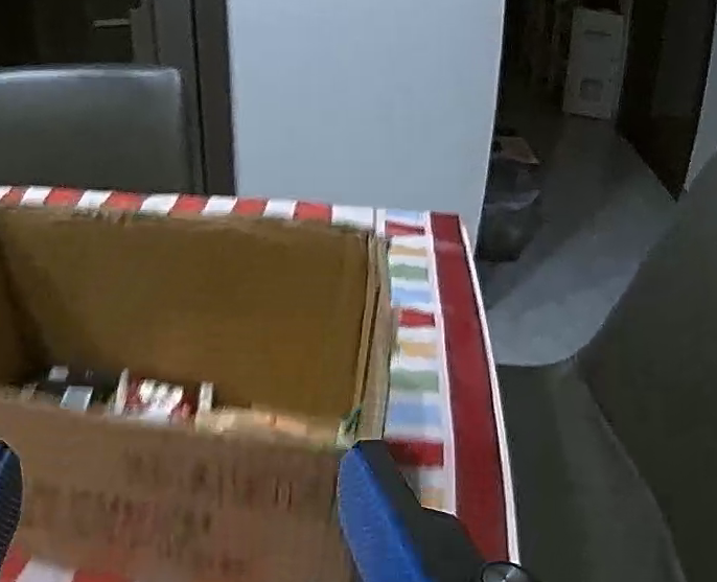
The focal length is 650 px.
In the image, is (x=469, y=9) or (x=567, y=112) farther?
(x=567, y=112)

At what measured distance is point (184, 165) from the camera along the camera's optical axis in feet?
2.51

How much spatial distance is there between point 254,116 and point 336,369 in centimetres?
112.6

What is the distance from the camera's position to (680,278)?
664 mm

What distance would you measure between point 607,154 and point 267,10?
2.20m

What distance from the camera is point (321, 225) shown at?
1.097 feet

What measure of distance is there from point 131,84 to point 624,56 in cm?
309.8

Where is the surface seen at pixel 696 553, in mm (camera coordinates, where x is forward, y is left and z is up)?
(580, -379, -268)

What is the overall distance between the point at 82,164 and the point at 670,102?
274.2cm

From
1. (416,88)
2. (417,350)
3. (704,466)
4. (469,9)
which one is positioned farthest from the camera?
(416,88)

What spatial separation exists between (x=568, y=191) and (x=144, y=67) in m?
2.12

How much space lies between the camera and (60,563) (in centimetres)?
29.8

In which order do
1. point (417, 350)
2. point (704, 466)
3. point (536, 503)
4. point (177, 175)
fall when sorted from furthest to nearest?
point (177, 175) > point (536, 503) > point (704, 466) > point (417, 350)

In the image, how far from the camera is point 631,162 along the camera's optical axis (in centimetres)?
289.1

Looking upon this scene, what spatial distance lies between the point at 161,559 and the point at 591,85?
3.48m

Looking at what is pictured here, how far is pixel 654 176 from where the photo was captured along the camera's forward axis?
2.79m

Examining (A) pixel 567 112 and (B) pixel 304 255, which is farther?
(A) pixel 567 112

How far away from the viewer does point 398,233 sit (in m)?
0.64

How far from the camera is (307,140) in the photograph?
1.43m

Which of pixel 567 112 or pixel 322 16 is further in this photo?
pixel 567 112

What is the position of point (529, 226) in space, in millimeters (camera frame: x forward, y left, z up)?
(2019, -556, 199)

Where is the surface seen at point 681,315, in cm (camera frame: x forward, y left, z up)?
(65.6, -36.7, -2.7)

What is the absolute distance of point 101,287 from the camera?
0.36 m
